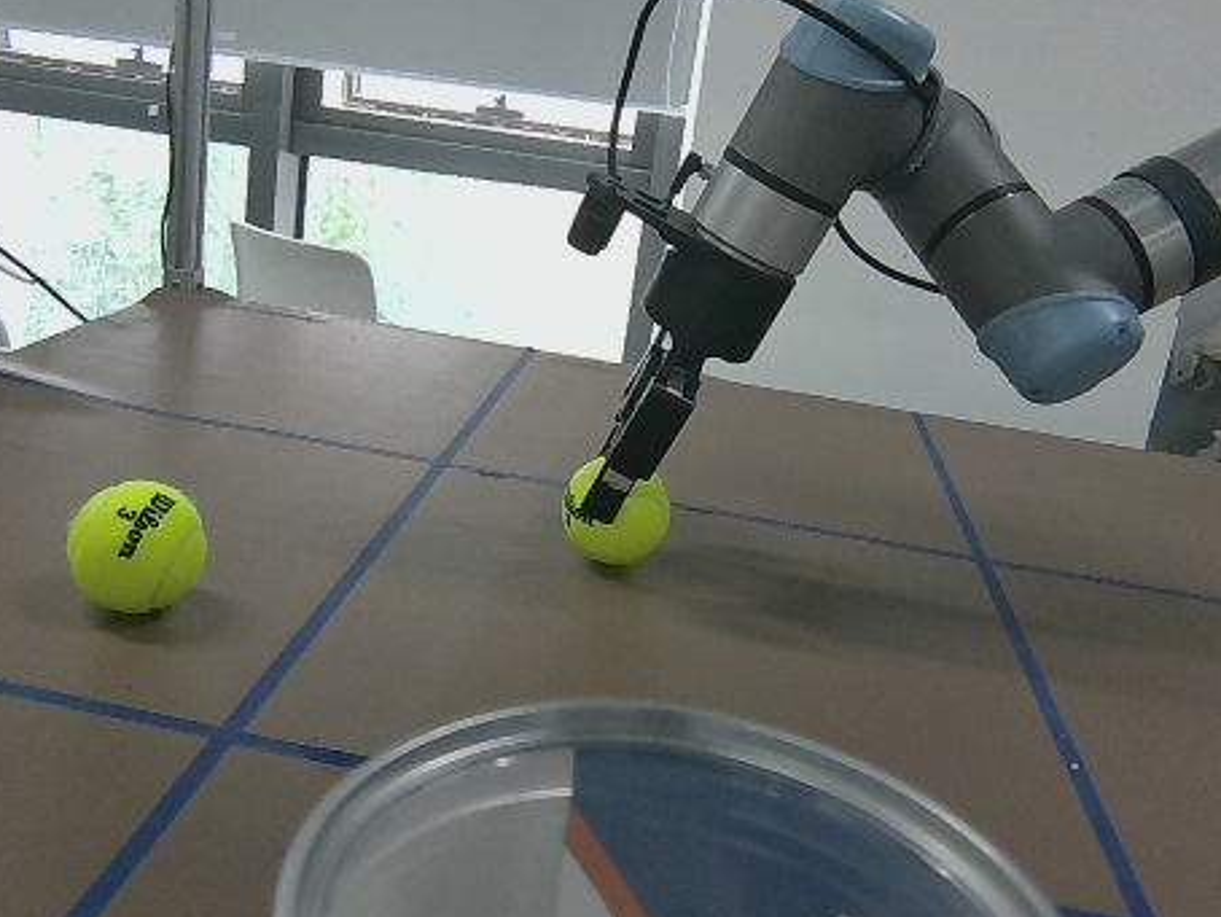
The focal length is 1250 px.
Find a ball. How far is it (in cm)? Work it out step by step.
Location: (138, 539)
Endpoints: (68, 545), (205, 545)
Size in the image = 205 − 68 = 137 px
Actual size ≈ 6.7 cm
Depth = focal length × actual size ÷ size in the image = 1250 × 6.7 ÷ 137 = 61.1 cm
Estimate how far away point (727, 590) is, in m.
0.782
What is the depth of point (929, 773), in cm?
60.7
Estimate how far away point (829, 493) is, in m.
0.989
